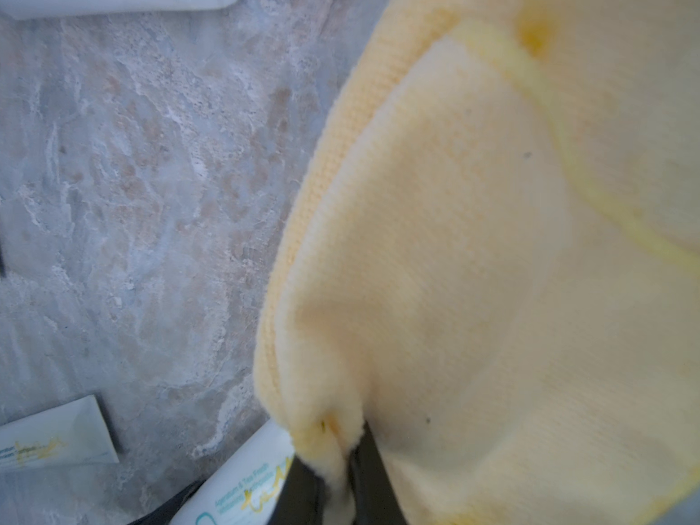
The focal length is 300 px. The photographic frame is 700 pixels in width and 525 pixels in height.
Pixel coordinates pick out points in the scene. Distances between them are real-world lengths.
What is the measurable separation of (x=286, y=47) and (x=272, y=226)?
0.241 ft

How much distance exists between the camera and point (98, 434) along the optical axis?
211 millimetres

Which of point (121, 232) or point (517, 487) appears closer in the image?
point (517, 487)

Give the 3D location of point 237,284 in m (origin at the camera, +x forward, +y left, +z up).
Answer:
(0.161, 0.061, -0.011)

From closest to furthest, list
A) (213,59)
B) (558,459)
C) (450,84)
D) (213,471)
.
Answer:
(450,84), (558,459), (213,59), (213,471)

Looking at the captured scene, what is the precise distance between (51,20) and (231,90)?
12.3 cm

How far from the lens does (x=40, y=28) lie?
0.166 metres

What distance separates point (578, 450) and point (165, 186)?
208mm

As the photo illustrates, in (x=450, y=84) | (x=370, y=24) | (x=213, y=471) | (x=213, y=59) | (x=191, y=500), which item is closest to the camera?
(x=450, y=84)

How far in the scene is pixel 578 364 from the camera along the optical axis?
9.5 cm

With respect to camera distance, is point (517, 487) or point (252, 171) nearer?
point (517, 487)

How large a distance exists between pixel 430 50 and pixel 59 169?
23.1cm

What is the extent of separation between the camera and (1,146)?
0.638ft

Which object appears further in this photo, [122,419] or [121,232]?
[122,419]

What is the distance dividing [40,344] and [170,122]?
200mm

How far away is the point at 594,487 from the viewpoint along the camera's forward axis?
102 millimetres

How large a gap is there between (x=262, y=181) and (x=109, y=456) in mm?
224

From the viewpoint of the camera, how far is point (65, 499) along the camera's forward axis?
25.4cm

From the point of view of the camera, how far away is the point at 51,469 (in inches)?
9.90

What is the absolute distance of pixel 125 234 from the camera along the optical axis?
6.97 inches

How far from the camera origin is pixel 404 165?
6.5 centimetres

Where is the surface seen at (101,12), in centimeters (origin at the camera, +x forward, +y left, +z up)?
(13.9, 11.7, 11.0)

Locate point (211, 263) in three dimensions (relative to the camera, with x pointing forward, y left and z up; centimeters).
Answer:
(16.3, 7.6, 0.0)
